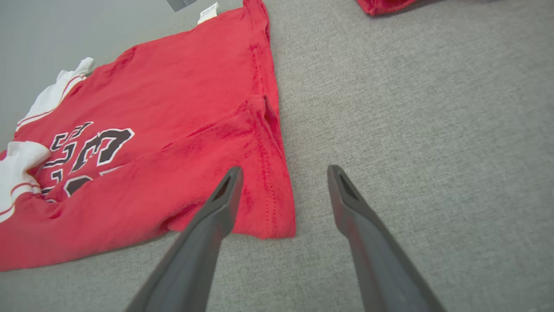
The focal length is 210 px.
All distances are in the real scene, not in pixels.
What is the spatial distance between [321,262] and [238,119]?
0.11 metres

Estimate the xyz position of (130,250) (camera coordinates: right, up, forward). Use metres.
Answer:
(-0.112, -0.074, 0.161)

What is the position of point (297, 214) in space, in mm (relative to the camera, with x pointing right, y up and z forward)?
(13, -37, 132)

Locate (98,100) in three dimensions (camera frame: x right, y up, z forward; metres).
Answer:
(-0.212, 0.065, 0.250)

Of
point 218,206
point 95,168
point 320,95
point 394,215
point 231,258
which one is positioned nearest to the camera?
point 218,206

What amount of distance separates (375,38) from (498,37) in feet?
0.26

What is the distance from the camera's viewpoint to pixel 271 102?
6.50 inches

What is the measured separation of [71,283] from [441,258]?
0.27m

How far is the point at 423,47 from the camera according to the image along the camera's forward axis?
5.87 inches

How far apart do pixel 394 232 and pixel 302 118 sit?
91mm

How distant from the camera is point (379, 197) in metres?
0.12

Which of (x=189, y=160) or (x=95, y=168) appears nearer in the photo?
(x=189, y=160)

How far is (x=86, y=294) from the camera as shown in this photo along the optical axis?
161mm

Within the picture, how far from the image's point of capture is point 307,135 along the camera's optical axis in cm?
14.9

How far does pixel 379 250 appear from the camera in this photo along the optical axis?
64 mm

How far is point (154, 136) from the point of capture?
185 millimetres

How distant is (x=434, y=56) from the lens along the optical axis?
143mm

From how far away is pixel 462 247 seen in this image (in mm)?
102

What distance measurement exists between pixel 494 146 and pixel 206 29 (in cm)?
26.8

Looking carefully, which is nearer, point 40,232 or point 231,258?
point 231,258

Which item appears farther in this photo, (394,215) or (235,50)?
(235,50)

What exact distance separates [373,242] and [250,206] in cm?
8.4

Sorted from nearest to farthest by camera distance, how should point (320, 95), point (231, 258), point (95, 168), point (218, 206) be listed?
point (218, 206)
point (231, 258)
point (320, 95)
point (95, 168)
